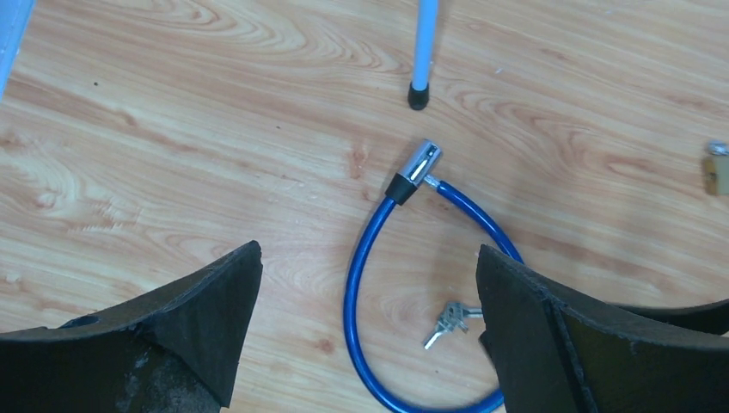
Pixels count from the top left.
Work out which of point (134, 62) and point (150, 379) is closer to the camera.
point (150, 379)
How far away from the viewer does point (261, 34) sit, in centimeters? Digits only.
34.3
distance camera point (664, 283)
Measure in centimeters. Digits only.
35.2
